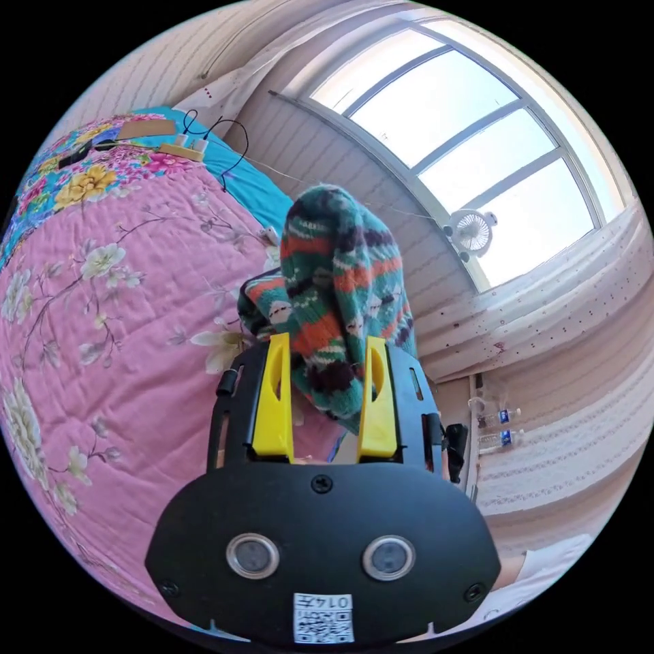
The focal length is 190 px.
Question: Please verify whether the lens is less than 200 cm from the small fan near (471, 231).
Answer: Yep

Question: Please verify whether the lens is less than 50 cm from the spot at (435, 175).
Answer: Nope

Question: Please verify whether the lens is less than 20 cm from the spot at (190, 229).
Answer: Nope

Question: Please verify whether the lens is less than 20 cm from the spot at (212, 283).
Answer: Nope

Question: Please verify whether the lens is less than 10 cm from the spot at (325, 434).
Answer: Nope

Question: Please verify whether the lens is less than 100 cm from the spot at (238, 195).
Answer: Yep

